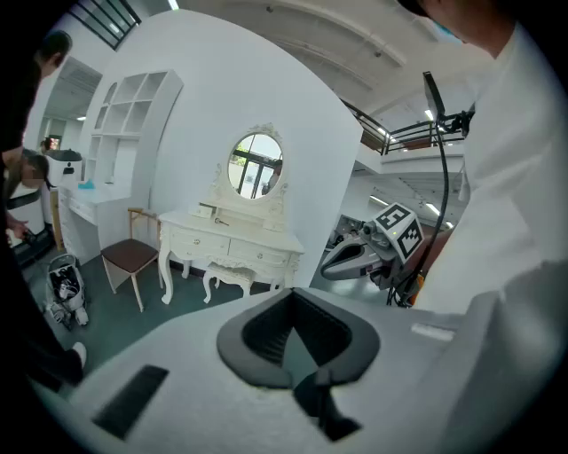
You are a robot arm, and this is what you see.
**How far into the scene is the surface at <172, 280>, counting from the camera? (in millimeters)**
1072 mm.

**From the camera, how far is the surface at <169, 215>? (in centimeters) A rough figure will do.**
74 cm.

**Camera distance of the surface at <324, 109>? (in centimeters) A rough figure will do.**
107 cm.

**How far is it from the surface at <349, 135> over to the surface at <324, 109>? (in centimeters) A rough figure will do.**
38 cm.

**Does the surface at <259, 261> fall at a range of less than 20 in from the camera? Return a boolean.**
False

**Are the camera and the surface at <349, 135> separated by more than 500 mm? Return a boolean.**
True

